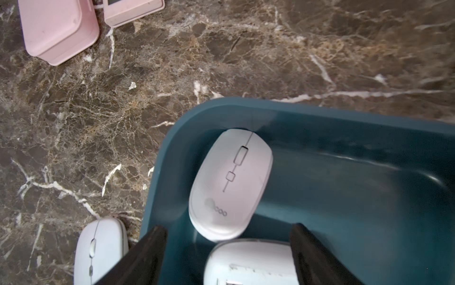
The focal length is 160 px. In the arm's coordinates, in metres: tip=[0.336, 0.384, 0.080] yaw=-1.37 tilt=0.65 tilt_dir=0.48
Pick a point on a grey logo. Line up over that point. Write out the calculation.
Grey logo: at (210, 204)
Where the gripper would land: (235, 217)
Gap right in the picture ≈ -0.021 m
Gap up in the picture ≈ 0.009 m
Picture right, in the arm's axes = (cos(yaw), sin(yaw)) = (cos(-1.37), sin(-1.37)) = (0.199, -0.980)
Picture up, in the arm's axes = (-sin(yaw), cos(yaw)) = (0.980, 0.199)
Move = gap right × picture right + gap up × picture up = -0.021 × (0.199, -0.980) + 0.009 × (0.980, 0.199) = (0.005, 0.022) m
New position = tip + move = (0.336, 0.384) + (0.005, 0.022) = (0.341, 0.406) m
Length of the move = √(0.005² + 0.022²) = 0.023 m
Lined up before the move (within 0.02 m)? 0.023 ≥ 0.02, so no
